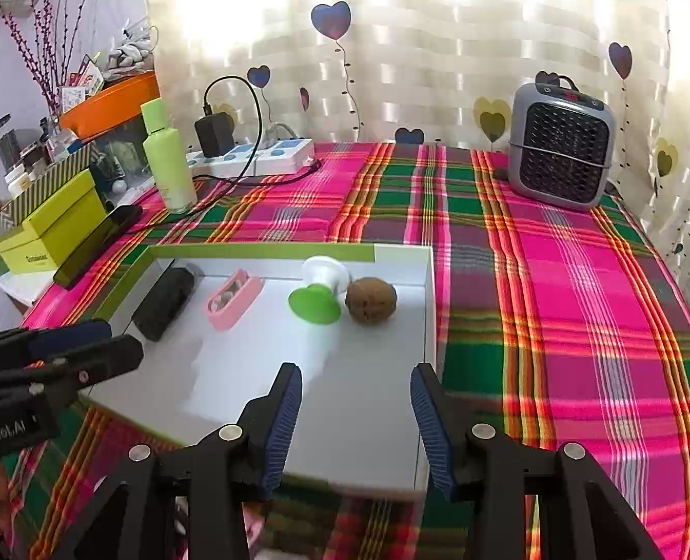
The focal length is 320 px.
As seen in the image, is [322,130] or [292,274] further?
[322,130]

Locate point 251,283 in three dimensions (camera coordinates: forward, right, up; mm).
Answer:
(222, -68, -2)

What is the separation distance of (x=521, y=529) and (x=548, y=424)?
0.122 metres

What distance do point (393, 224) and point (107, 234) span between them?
0.368 m

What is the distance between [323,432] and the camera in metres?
0.151

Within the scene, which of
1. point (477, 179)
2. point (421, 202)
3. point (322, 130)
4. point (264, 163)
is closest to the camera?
point (421, 202)

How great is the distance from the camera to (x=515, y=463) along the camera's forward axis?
5.9 cm

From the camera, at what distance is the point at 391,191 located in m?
0.332

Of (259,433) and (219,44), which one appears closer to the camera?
(259,433)

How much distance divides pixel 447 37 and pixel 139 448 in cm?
53.6

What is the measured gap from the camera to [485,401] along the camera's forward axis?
0.495 ft

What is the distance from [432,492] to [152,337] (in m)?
0.212

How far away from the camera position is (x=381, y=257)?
0.681ft

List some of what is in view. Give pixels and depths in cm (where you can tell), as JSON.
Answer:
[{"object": "black block", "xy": [163, 303], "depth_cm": 20.6}, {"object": "brown walnut", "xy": [371, 301], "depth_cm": 18.5}, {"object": "green bottle", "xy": [169, 159], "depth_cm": 31.9}, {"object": "green-edged box lid", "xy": [422, 359]}, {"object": "small grey heater", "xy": [561, 149], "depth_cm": 24.4}, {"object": "pink clip", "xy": [235, 297], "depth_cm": 20.8}]

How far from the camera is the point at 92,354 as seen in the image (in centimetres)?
10.7

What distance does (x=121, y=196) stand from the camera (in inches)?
19.10

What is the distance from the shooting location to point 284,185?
0.373 m

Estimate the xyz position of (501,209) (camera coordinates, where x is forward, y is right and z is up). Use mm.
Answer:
(288, 158, 73)
